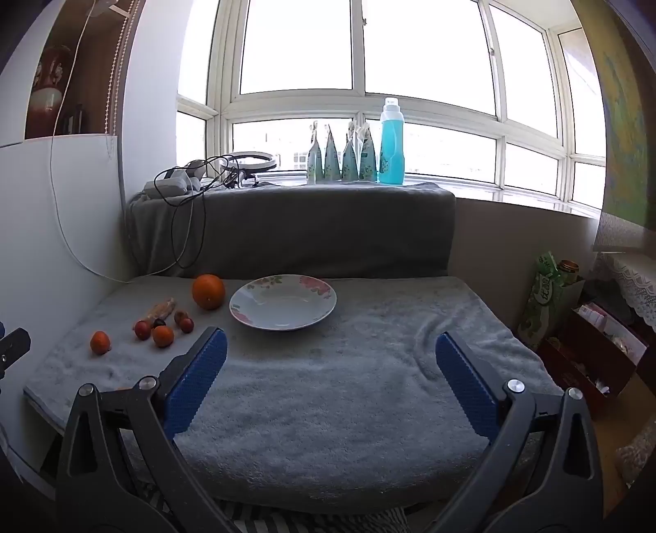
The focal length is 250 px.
Depth estimate for the surface at (153, 273), please. 0.550 meters
what is distance of the surface at (421, 114) to the camera 1.104 meters
Give me the depth of the surface at (242, 208). 0.508 meters
Figure out whether the surface at (212, 290) or the surface at (449, 130) is nearer the camera. the surface at (212, 290)
